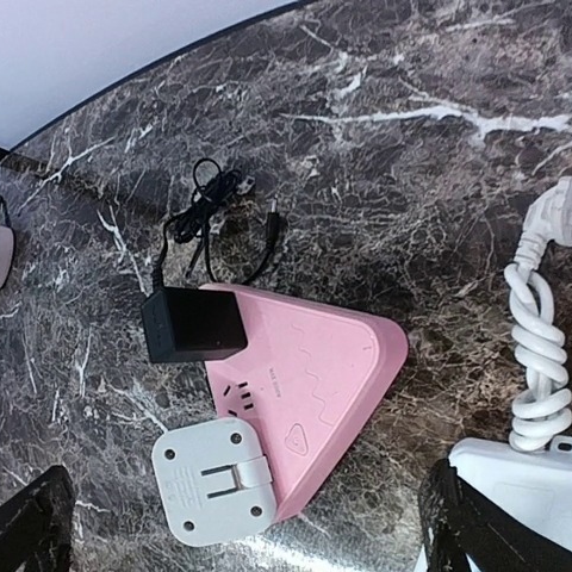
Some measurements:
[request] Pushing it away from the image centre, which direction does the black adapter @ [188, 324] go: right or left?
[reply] Left
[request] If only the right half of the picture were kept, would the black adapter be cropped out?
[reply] Yes
